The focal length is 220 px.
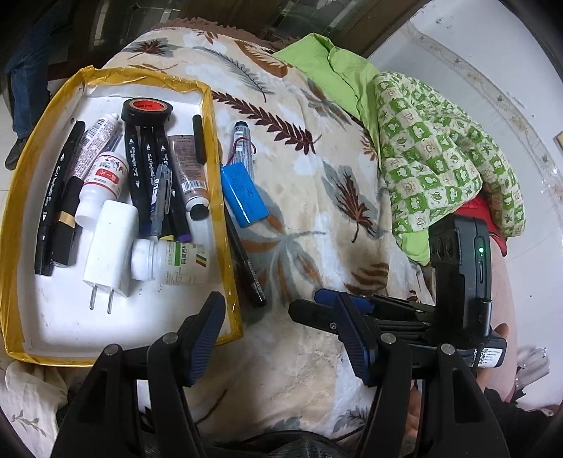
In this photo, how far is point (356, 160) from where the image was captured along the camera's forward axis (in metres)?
0.407

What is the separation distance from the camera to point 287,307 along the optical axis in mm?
209

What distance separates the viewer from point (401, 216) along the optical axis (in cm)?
36.7

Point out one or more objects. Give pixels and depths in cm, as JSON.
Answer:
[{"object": "yellow-taped white tray", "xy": [218, 197], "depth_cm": 17.4}, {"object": "thin grey tube", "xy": [243, 144], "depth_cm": 24.3}, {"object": "plush leaf-print blanket", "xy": [316, 197], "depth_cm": 29.6}]

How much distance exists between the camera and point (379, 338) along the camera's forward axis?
0.075 meters

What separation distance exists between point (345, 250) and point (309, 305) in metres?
0.151

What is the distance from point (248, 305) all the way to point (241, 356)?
1.85 inches

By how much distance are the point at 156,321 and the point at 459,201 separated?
1.684 ft

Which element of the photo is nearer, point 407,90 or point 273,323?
point 273,323

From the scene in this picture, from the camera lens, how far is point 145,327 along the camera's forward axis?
132mm

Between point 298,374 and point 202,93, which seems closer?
point 298,374

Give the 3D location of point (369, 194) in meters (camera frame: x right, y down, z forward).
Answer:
(0.174, -0.085, 0.386)

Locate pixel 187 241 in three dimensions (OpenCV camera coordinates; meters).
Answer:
(-0.077, 0.002, 0.170)

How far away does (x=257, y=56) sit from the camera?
384 millimetres

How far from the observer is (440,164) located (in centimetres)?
32.9

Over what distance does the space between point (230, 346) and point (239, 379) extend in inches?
1.27

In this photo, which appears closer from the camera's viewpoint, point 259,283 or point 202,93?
point 259,283

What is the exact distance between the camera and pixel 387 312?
18.1 cm
